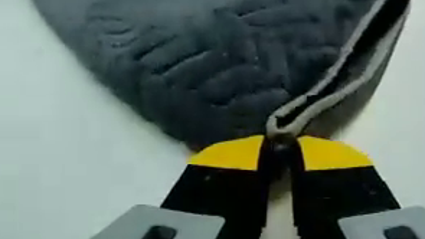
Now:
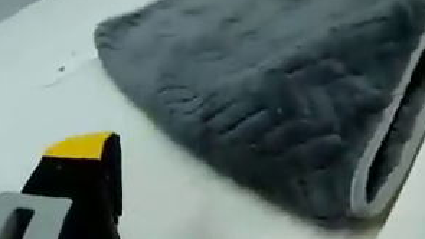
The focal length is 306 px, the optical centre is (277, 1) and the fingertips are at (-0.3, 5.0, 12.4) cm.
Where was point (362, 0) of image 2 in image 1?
out of view
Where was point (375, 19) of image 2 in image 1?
out of view
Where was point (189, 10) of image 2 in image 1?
out of view
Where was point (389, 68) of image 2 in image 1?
[340, 27]
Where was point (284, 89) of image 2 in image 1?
[231, 30]
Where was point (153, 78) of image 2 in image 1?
[83, 8]
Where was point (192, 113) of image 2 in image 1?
[124, 46]
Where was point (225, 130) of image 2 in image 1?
[161, 69]
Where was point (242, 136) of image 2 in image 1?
[180, 78]
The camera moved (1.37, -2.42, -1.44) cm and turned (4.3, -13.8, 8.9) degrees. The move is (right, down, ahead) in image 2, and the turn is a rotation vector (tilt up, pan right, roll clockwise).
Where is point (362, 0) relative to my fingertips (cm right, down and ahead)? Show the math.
Same point in image 1: out of view, so can't triangulate
Depth ≈ 29.2 cm
Right of the camera ≈ 8.3 cm
Down from the camera ≈ -0.1 cm
Offset = (right, down, depth) - fingertips = (8.3, -0.1, 29.2) - (-0.3, 5.0, 12.4) = (8.6, -5.1, 16.8) cm
Would the fingertips close on that exact spot? no
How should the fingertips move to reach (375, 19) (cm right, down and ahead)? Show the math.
Same point in image 1: out of view, so can't triangulate
Depth ≈ 21.6 cm
Right of the camera ≈ 7.1 cm
Down from the camera ≈ 1.3 cm
Offset = (right, down, depth) - fingertips = (7.1, 1.3, 21.6) - (-0.3, 5.0, 12.4) = (7.4, -3.7, 9.2) cm
Would the fingertips close on that exact spot? no
